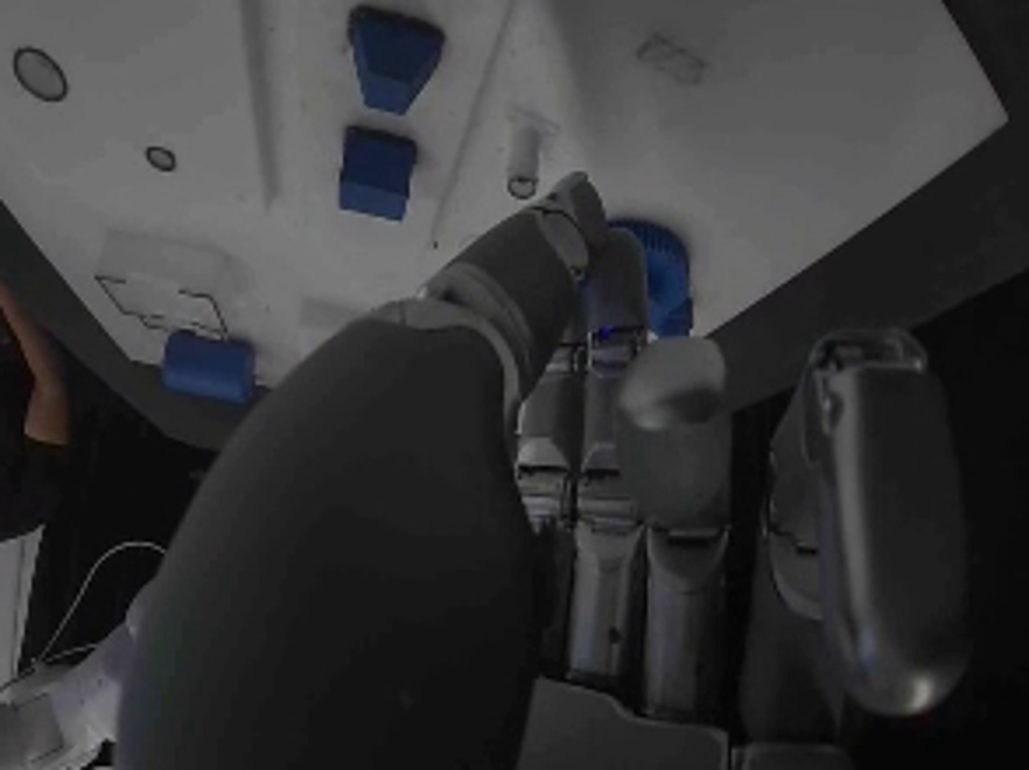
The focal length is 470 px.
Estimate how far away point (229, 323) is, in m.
0.277
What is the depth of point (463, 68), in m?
0.117
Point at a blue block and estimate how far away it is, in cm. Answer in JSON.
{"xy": [397, 61], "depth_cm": 10.2}
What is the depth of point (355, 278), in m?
0.229
